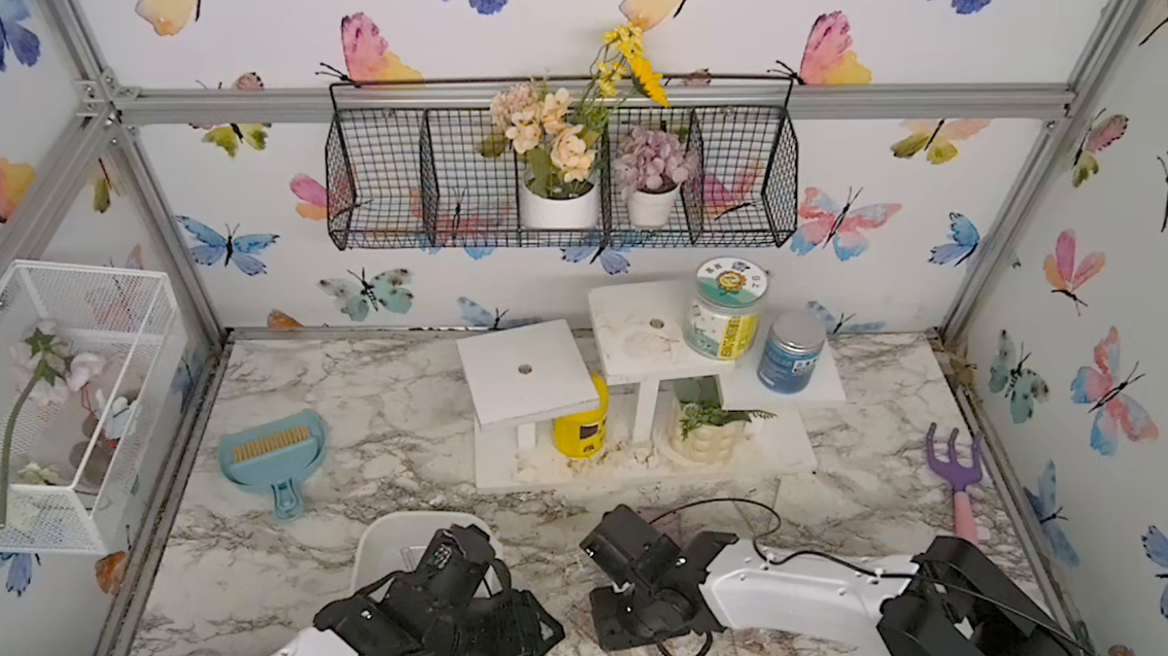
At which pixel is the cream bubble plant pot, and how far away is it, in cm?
(708, 434), 100.4 cm
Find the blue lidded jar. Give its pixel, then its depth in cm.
(794, 340), 89.4 cm
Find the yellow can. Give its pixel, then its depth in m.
(580, 436), 1.019 m
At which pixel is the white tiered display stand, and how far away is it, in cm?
(631, 404), 103.0 cm
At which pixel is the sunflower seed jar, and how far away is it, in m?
(723, 325), 0.845 m
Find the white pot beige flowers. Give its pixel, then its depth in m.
(551, 199), 0.920 m
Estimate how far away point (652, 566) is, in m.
0.728
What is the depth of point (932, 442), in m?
1.100
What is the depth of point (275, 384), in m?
1.173
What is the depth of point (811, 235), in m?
1.144
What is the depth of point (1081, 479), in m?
1.034
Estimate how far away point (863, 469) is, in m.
1.076
